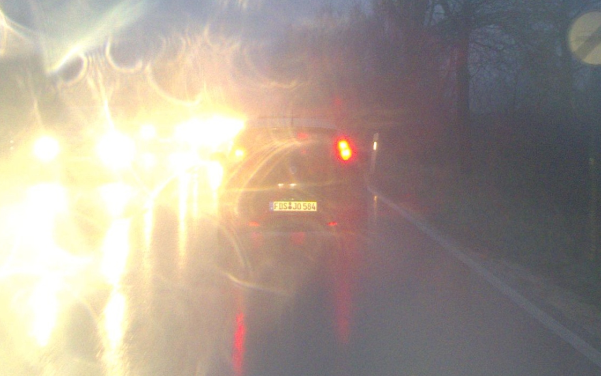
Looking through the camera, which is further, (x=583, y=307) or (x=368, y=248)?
(x=368, y=248)

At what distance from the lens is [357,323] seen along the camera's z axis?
1929 centimetres

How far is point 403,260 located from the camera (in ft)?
63.0

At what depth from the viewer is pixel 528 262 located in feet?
63.0

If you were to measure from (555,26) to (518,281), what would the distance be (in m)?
2.65

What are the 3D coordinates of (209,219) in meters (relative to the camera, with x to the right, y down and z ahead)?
(-0.95, 0.32, 19.16)

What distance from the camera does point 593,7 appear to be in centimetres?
1906

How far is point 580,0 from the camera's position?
62.5 ft

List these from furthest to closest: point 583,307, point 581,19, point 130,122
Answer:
point 130,122
point 581,19
point 583,307

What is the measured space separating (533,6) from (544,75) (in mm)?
722

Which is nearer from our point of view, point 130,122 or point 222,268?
point 222,268

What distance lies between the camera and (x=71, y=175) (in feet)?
135

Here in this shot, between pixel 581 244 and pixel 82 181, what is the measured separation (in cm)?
2328

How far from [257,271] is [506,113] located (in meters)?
3.09

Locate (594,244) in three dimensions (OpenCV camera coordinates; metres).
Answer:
(3.09, 0.59, 19.40)

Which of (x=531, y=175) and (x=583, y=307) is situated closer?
(x=583, y=307)

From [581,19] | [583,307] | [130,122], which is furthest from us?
[130,122]

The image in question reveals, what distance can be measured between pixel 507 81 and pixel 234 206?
3147 millimetres

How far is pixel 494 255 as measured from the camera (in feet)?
63.7

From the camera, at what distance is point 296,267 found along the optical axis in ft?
63.1

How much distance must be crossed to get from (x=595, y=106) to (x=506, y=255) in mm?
1798

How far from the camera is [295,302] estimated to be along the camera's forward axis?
19282mm

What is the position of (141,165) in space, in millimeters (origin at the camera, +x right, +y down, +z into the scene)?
(-3588, -508, 41370)
